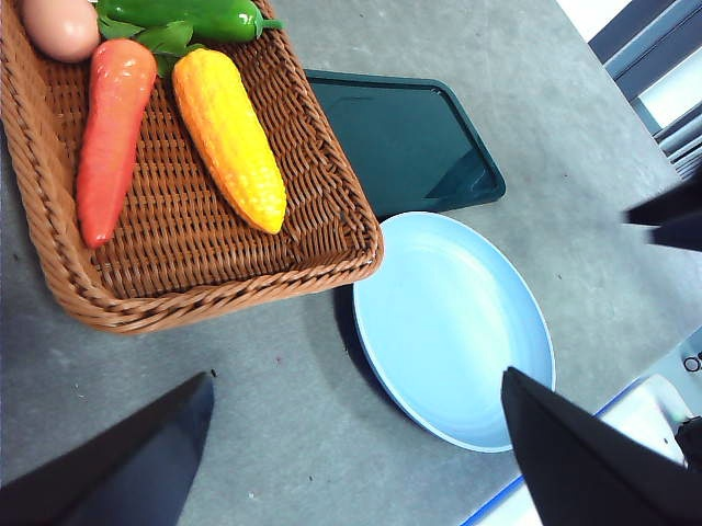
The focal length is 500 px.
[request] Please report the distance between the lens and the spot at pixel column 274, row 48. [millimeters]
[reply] about 383 millimeters
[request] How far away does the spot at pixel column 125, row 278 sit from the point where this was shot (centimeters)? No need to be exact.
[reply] about 29 centimeters
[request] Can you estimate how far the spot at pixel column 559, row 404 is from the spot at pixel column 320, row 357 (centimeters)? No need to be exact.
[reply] about 26 centimeters
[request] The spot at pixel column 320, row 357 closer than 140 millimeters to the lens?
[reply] no
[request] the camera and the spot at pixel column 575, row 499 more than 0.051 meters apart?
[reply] yes
